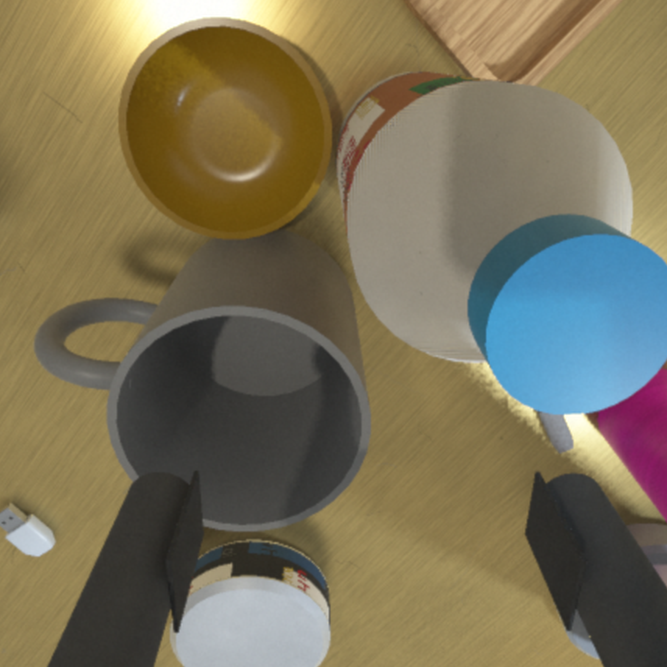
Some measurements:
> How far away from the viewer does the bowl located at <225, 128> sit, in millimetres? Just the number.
257
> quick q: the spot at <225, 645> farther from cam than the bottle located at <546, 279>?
yes
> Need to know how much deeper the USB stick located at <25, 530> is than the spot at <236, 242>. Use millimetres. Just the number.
73
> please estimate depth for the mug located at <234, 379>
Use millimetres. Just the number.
302
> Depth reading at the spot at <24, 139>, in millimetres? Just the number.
260
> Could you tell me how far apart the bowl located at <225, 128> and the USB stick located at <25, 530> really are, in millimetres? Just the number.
231
